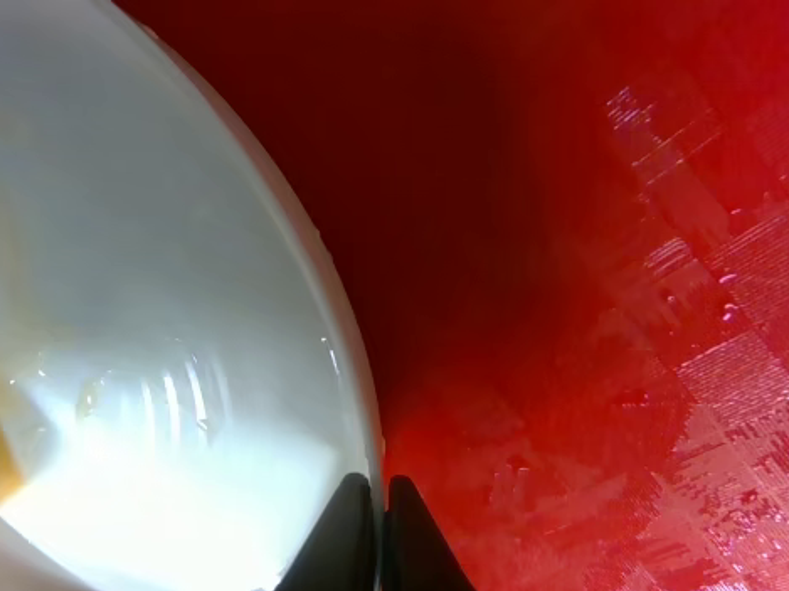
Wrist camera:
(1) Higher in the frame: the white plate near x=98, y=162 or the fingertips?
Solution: The white plate near x=98, y=162.
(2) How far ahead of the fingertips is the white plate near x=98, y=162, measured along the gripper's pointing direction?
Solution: 3.6 cm.
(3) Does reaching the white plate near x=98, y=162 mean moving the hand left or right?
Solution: Left.
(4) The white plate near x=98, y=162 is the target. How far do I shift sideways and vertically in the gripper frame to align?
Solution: 5.4 cm to the left, 5.2 cm up.
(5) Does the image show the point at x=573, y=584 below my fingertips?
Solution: Yes.
